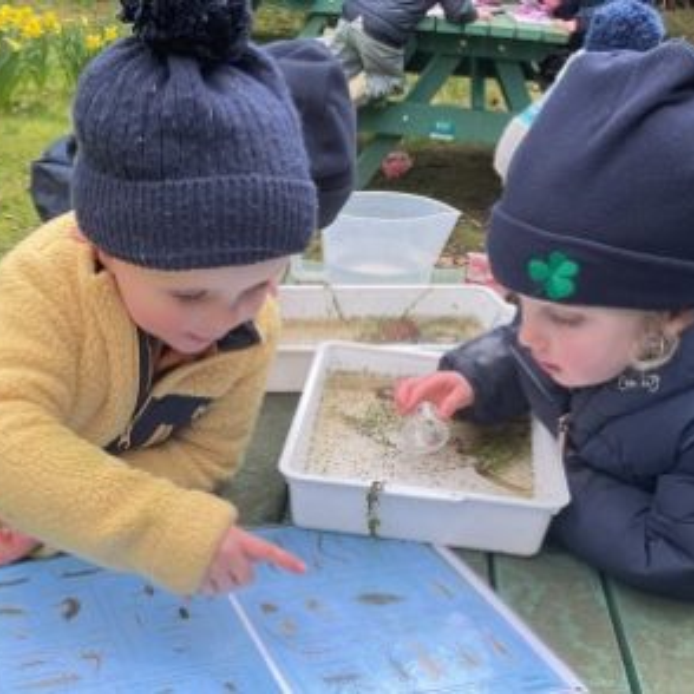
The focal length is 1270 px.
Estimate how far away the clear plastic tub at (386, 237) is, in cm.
261.7
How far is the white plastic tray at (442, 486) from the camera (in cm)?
156.2
